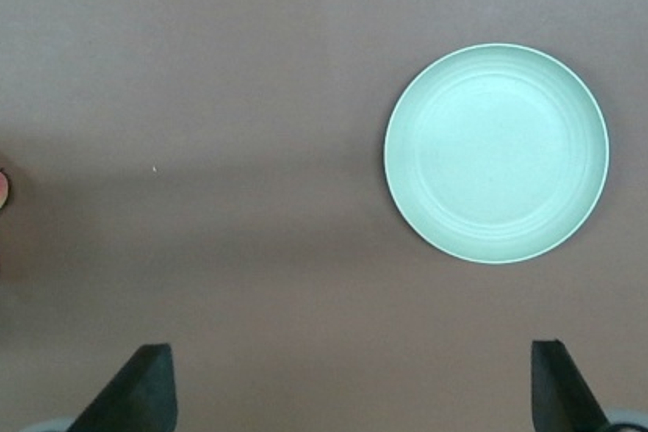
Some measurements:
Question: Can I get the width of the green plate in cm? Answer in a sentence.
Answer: The physical width of the green plate comes out to 22.6 cm.

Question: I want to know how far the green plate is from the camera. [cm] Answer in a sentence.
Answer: The depth at the green plate is 63.2 cm.

